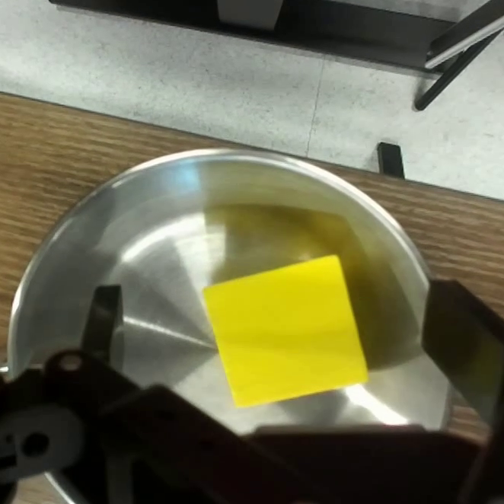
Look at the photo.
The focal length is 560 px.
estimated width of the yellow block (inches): 1.7
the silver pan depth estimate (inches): 7.5
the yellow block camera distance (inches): 6.7
